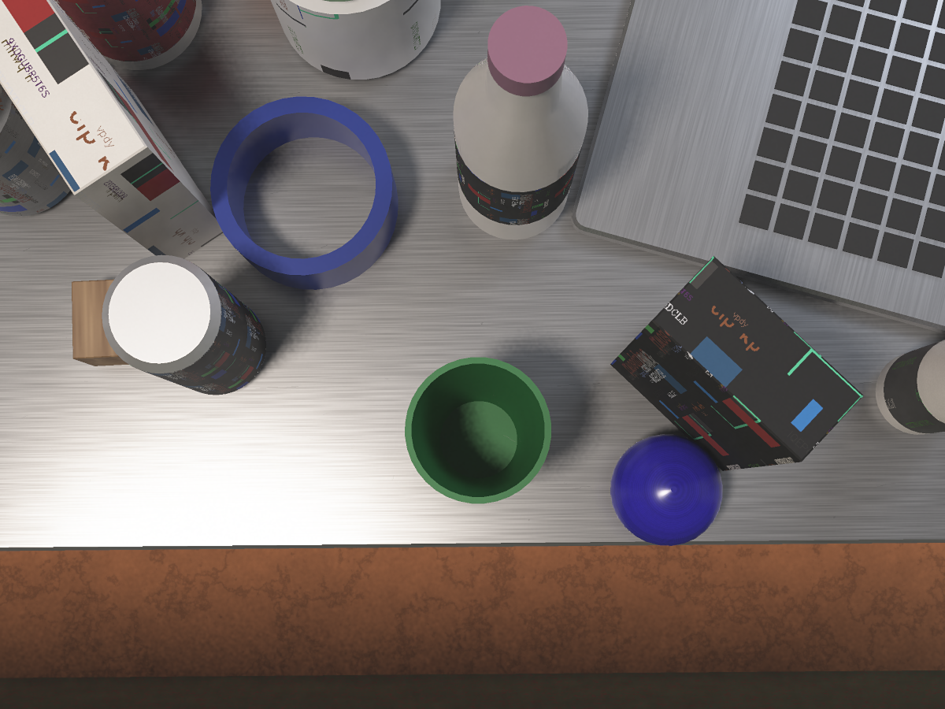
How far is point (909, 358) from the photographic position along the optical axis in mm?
682

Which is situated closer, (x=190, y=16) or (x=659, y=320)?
(x=659, y=320)

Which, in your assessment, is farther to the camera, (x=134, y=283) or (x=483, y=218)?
(x=483, y=218)

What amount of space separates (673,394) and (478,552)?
93.7 centimetres

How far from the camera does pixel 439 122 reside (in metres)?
0.742

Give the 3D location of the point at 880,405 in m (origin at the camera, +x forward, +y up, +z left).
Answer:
(0.720, -0.027, -0.217)

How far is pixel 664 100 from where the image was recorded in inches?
28.73

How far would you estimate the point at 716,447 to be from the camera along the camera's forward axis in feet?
2.216

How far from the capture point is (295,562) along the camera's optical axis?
1.557m

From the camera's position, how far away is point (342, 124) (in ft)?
2.275

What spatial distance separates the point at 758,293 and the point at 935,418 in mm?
122

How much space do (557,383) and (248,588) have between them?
0.917 metres

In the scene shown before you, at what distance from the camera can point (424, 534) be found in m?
0.718

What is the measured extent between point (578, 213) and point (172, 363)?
24.2 centimetres

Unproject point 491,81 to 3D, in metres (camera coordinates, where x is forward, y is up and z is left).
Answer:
(0.535, 0.108, -0.007)

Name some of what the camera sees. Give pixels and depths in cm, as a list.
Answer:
- ball (666, 490): 66.3 cm

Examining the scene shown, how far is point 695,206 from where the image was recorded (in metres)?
0.724

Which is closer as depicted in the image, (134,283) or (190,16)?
(134,283)
